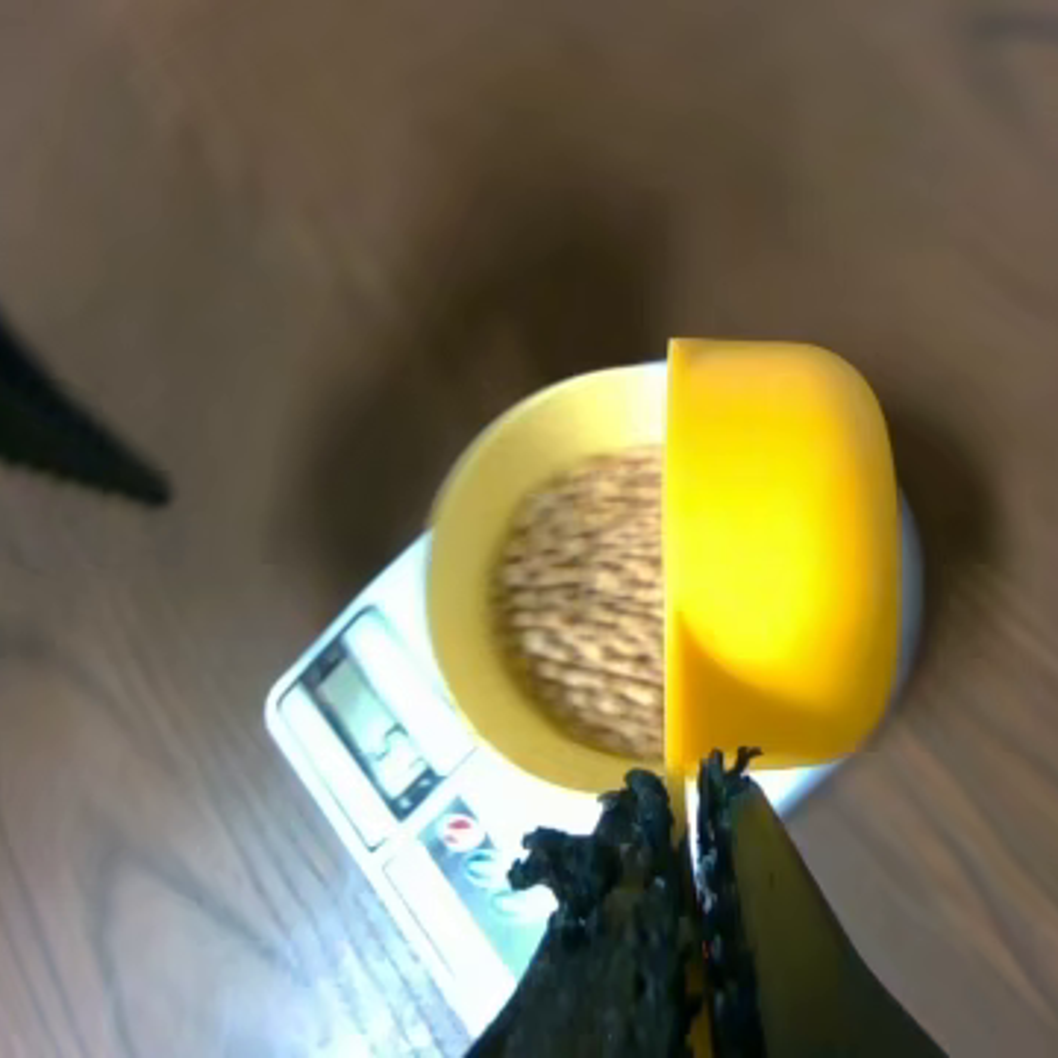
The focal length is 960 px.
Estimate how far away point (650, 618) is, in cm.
28.2
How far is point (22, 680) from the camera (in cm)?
39.4
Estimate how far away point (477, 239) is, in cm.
39.3
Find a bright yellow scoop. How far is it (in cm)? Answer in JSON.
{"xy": [780, 471], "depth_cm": 12.4}
